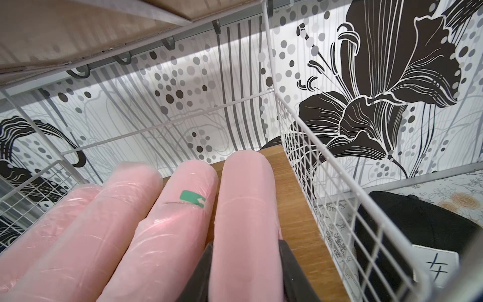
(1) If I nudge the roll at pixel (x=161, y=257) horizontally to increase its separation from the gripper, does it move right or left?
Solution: left
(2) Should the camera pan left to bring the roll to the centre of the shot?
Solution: yes
